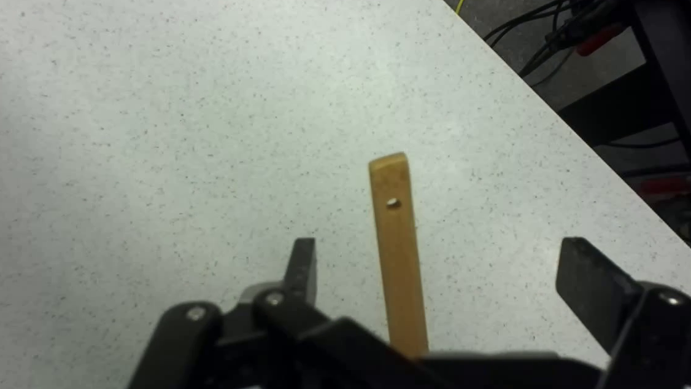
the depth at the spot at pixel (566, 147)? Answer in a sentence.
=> The distance from the camera to the spot at pixel (566, 147) is 30.7 centimetres.
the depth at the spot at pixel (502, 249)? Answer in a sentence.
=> From where the picture was taken, the spot at pixel (502, 249) is about 30.0 centimetres away.
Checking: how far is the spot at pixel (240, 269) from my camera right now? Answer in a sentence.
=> The spot at pixel (240, 269) is at a depth of 29.5 centimetres.
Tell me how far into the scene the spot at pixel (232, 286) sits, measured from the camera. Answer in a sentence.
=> The camera's distance to the spot at pixel (232, 286) comes out to 29.4 centimetres.
